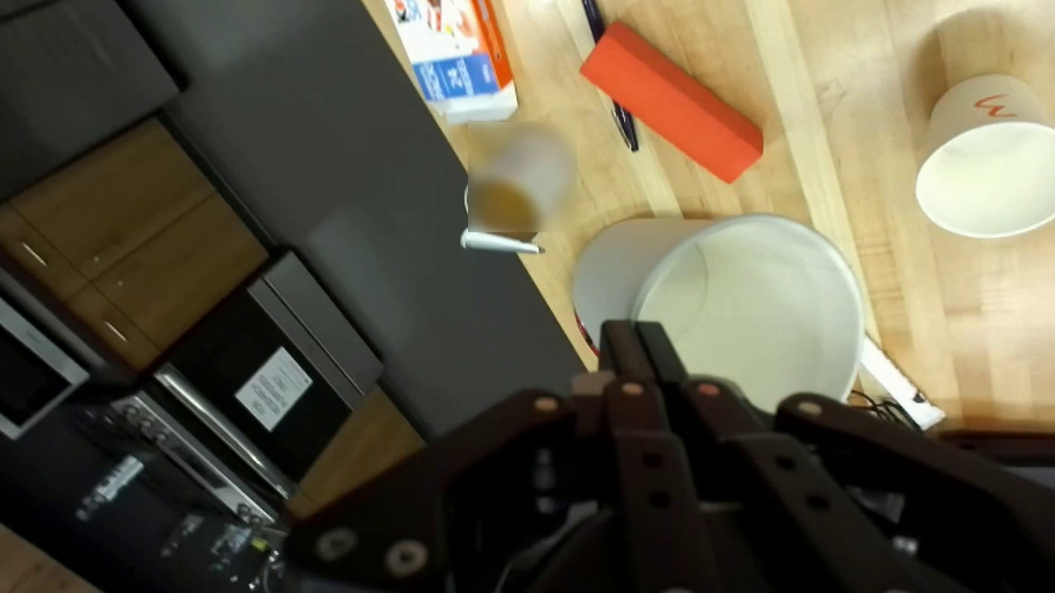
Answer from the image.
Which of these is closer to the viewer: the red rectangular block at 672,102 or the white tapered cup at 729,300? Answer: white tapered cup
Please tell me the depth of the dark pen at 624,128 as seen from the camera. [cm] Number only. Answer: 51.2
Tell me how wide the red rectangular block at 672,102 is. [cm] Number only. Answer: 4.6
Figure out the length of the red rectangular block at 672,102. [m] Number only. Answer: 0.147
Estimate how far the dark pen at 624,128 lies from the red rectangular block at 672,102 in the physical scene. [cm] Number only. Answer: 7.0
